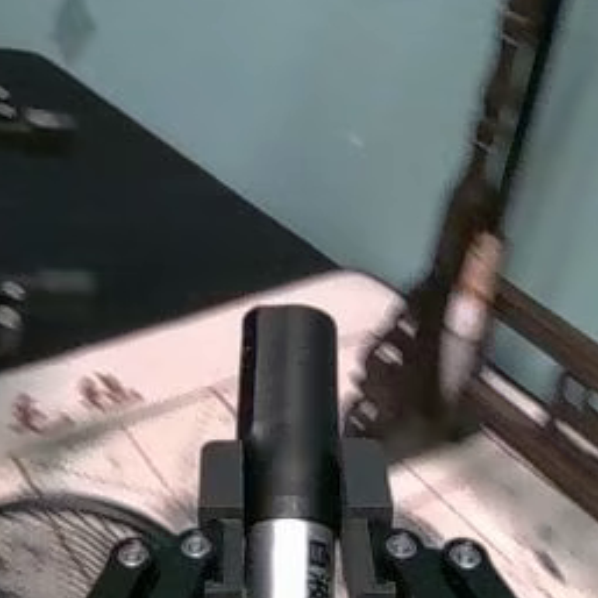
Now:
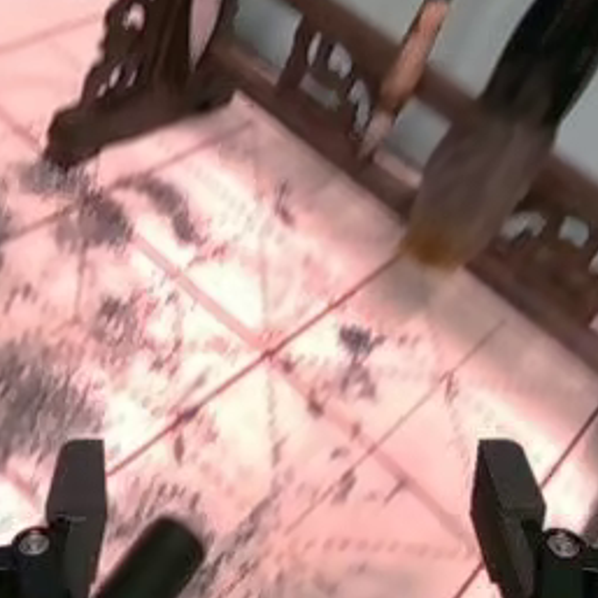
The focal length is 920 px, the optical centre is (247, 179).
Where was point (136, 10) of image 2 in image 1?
[394, 350]
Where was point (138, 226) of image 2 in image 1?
hidden
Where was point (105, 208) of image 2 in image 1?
hidden
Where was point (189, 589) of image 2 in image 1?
out of view
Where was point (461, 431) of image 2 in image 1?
out of view
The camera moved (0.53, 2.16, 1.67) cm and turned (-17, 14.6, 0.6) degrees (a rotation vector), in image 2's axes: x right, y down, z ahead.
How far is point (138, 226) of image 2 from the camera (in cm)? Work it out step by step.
In image 1: hidden, so can't triangulate
Estimated depth ≈ 36.2 cm
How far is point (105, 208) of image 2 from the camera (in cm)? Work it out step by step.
In image 1: hidden, so can't triangulate
Estimated depth ≈ 36.5 cm
